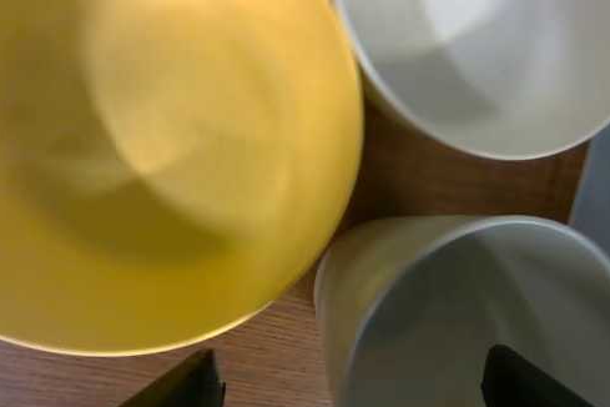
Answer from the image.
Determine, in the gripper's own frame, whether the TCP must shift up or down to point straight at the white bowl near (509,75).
up
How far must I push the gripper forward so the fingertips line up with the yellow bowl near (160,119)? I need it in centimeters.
6.9 centimeters
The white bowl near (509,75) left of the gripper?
no
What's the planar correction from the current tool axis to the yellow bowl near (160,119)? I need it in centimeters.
left: 6.6 centimeters / up: 4.4 centimeters
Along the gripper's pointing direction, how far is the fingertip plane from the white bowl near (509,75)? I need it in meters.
0.112 meters
